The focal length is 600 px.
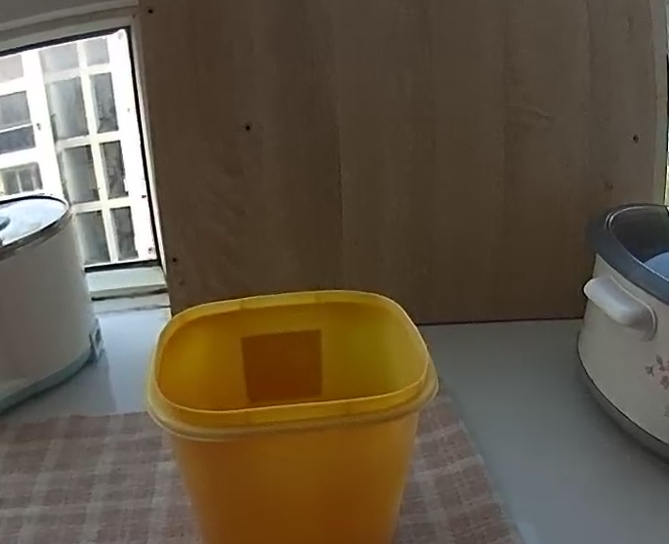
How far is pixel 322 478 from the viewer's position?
280 millimetres

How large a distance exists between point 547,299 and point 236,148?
0.358 meters

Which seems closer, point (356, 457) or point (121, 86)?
point (356, 457)

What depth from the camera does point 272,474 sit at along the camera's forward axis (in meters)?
0.273

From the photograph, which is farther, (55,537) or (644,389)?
(644,389)

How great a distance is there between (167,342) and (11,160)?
1.469ft

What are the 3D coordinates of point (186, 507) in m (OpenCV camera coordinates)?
(-0.101, 0.160, 0.379)

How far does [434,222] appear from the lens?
58.9 centimetres

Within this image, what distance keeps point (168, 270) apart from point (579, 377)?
40.8 cm

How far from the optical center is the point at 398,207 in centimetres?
58.0

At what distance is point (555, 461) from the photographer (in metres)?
0.431

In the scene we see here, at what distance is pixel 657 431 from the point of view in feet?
1.332

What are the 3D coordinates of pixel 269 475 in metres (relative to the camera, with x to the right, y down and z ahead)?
(-0.030, 0.096, 0.273)

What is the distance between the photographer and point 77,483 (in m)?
0.394

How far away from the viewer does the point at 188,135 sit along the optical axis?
0.534 meters

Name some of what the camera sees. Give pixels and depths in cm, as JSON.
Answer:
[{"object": "yellow tub", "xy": [290, 431], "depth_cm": 26.1}]

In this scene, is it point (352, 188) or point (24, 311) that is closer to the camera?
point (24, 311)

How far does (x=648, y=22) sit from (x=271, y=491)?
2.020 feet
